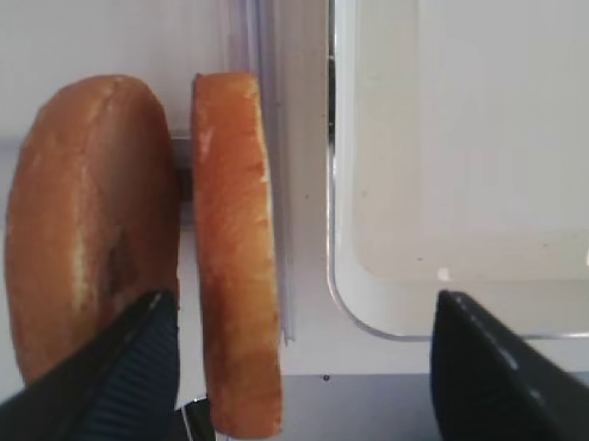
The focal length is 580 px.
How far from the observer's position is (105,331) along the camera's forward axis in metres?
0.100

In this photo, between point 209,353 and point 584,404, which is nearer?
point 584,404

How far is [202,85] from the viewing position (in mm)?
141

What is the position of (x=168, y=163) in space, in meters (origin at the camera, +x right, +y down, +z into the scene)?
(-0.041, -0.018, 0.189)

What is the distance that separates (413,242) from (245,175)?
0.119m

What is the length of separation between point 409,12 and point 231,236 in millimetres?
113

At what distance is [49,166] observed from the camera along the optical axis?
0.399ft

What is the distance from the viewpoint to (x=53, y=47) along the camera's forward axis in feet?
0.639

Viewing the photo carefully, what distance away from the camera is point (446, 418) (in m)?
0.112

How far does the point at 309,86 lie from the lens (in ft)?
0.651

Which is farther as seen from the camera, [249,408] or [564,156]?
[564,156]

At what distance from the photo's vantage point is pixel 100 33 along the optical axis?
0.632 feet

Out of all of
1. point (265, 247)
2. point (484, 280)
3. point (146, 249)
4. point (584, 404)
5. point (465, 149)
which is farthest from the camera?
point (484, 280)

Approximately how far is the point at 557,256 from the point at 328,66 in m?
0.116

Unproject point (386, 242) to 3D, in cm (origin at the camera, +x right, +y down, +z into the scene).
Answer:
(3.5, 0.8, 22.5)

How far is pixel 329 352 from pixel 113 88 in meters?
0.146

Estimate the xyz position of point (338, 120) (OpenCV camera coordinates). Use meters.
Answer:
(0.015, -0.034, 0.200)

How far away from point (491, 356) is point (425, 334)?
125 mm

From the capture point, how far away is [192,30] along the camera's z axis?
192 mm

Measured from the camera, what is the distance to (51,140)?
125 millimetres

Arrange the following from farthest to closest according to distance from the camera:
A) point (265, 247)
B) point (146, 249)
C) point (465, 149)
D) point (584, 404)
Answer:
point (465, 149)
point (146, 249)
point (265, 247)
point (584, 404)

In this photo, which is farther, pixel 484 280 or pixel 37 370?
pixel 484 280
